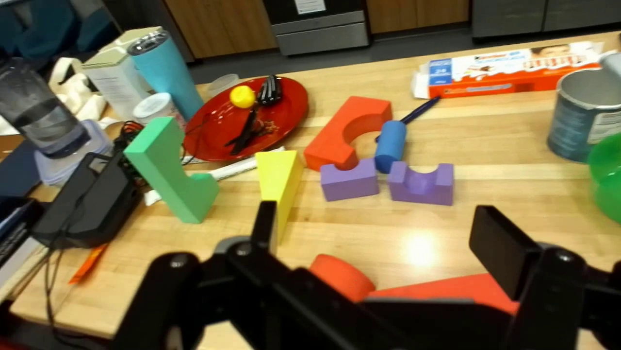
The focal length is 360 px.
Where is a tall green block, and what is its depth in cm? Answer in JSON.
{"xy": [165, 165], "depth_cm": 48.3}
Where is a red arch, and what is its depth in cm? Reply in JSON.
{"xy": [332, 133], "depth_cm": 55.6}
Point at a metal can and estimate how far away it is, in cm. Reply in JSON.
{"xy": [575, 127], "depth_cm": 41.1}
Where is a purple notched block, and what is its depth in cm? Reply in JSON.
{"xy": [350, 182], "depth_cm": 47.5}
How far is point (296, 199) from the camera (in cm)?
53.4
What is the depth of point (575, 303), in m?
0.086
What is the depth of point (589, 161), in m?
0.393
